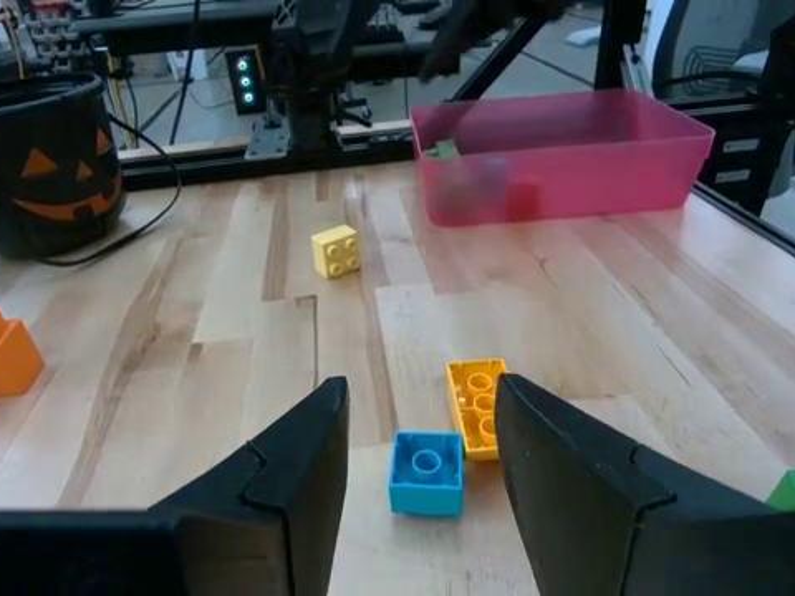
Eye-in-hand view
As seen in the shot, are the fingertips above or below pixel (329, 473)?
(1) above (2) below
(1) above

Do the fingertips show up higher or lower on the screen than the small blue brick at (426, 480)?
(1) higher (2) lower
(1) higher

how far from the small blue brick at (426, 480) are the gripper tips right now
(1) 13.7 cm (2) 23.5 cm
(1) 13.7 cm

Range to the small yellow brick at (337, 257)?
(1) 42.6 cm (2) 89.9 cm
(1) 42.6 cm

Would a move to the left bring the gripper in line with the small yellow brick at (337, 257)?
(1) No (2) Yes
(2) Yes

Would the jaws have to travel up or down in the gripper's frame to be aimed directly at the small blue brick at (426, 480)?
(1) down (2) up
(1) down

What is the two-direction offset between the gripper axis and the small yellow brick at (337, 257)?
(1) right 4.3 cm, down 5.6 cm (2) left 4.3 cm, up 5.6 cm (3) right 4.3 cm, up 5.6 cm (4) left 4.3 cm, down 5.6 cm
(4) left 4.3 cm, down 5.6 cm

